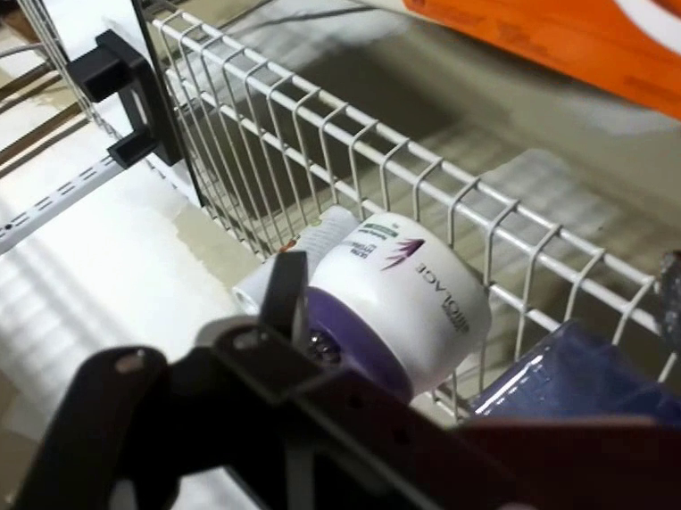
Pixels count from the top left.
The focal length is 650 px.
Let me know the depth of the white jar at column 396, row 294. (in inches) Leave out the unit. 13.9
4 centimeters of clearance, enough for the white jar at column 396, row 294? no
